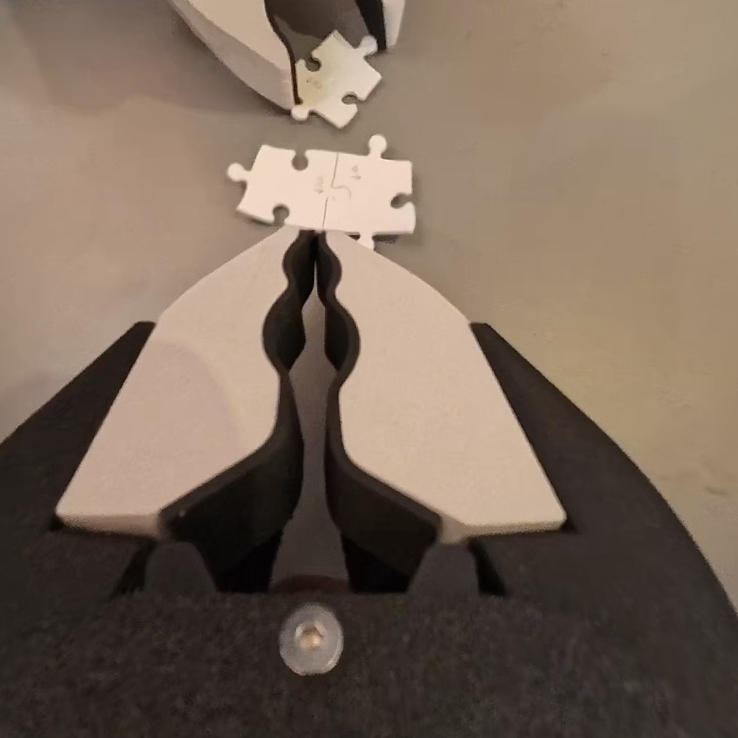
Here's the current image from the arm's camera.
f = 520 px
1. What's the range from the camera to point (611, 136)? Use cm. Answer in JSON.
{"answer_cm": 17.1}
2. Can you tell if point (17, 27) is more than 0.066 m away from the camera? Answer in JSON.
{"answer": true}
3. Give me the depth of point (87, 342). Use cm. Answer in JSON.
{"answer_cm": 15.4}
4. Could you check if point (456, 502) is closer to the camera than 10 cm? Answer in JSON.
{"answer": true}
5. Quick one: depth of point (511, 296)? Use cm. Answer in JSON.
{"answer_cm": 16.4}
